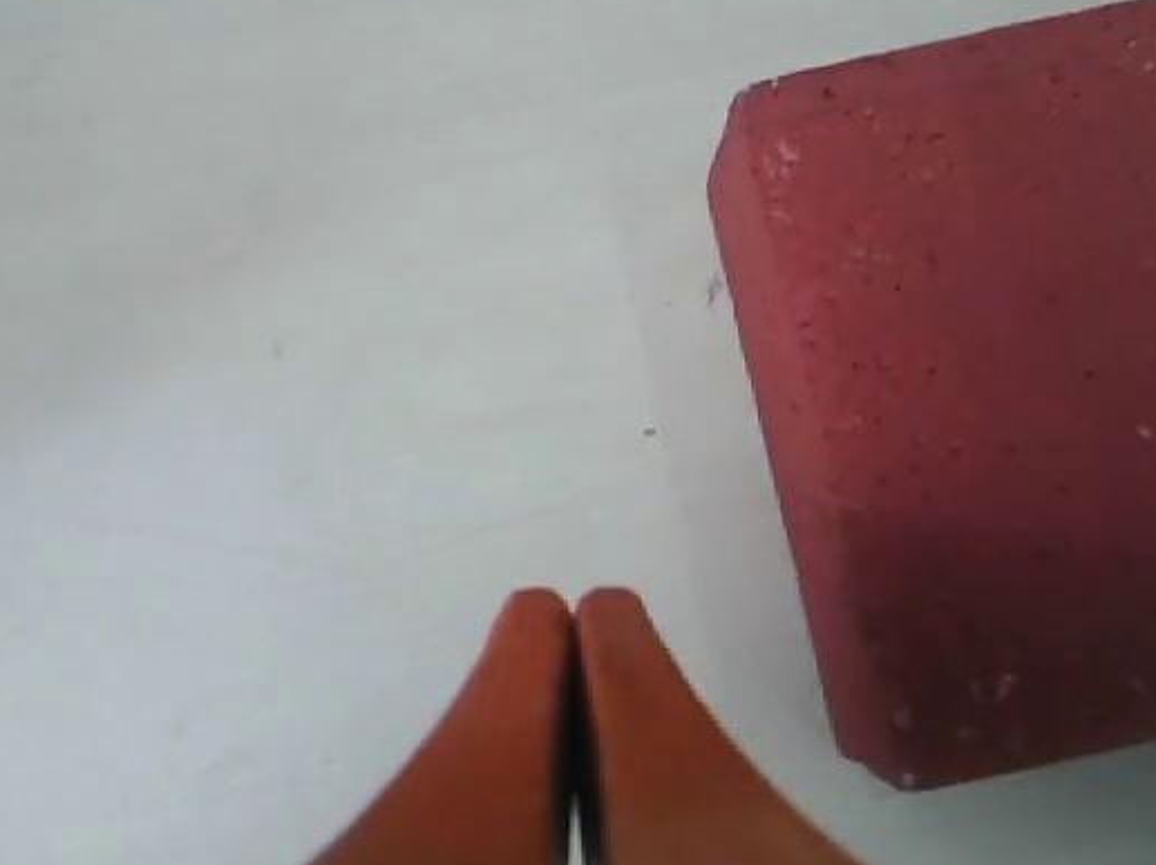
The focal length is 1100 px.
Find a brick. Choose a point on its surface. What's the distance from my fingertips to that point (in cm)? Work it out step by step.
Where the fingertips would meet: pixel (575, 676), depth ≈ 12.0 cm
Brick: pixel (998, 242), depth ≈ 18.4 cm
Forward = object depth - fingertip depth = 18.4 - 12.0 = 6.4 cm
Right of the fingertips ≈ 7.1 cm
Down from the fingertips ≈ -5.5 cm
Total distance = √(forward² + right² + down²) = √(6.4² + 7.1² + (-5.5)²) = 11.0 cm
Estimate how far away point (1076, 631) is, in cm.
17.2
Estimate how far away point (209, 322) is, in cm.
23.5
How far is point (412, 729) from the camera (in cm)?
21.8
